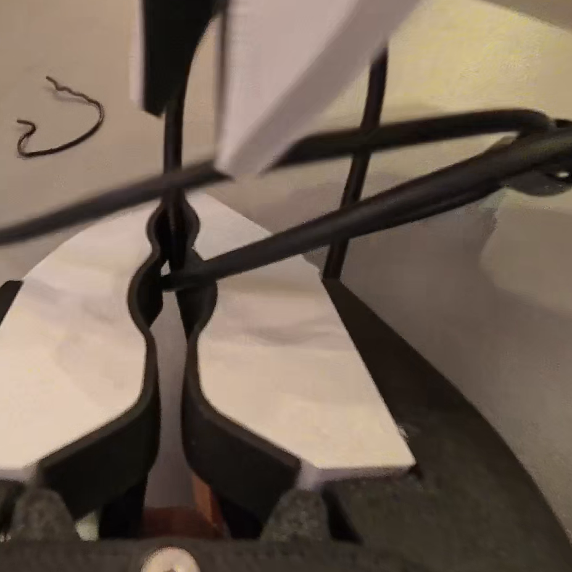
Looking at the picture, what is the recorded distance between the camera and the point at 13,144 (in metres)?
0.168

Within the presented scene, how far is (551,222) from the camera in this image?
0.617 ft

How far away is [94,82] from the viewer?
179 mm

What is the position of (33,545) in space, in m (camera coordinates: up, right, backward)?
(-0.027, -0.027, -0.050)

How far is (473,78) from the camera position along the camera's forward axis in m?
0.201

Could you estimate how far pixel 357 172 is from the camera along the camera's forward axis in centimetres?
17.9

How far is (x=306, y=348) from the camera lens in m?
0.084

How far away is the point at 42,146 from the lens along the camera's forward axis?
0.169 meters

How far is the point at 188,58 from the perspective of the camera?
82mm

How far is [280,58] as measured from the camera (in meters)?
0.052
